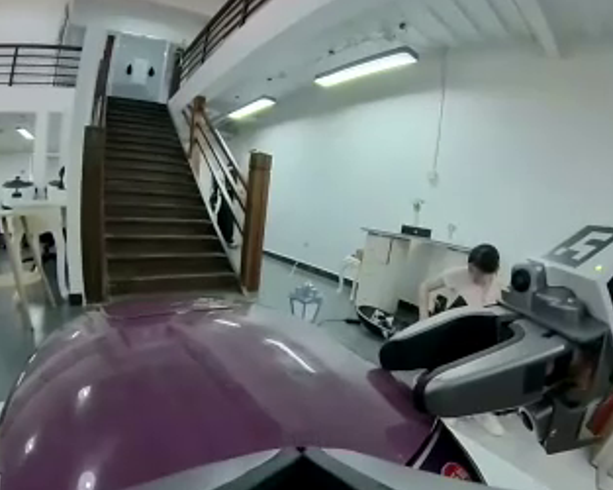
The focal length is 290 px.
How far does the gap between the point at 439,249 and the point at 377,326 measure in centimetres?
89.2

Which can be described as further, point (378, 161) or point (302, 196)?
point (302, 196)

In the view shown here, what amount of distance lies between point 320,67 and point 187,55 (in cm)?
321.0

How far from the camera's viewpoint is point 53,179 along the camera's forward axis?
14.255 feet

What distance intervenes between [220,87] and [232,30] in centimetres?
76.8

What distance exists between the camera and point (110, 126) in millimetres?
4050

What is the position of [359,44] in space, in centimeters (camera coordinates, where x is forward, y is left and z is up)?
(283.5, -53.7, 206.6)

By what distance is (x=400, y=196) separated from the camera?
3.044 meters

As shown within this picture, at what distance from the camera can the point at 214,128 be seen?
3.804m

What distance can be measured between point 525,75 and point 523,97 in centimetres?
19.7

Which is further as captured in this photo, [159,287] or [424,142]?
[424,142]

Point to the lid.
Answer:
[161, 394]

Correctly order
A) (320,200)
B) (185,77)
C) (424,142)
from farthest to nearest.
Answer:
1. (185,77)
2. (320,200)
3. (424,142)

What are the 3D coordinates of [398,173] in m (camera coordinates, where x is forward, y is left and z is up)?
(3.077, -0.956, 0.764)

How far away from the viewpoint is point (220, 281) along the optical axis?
9.110ft

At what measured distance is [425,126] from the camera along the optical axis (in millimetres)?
2837

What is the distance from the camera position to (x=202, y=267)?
281.7 centimetres

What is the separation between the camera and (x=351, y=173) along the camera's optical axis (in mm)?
3569
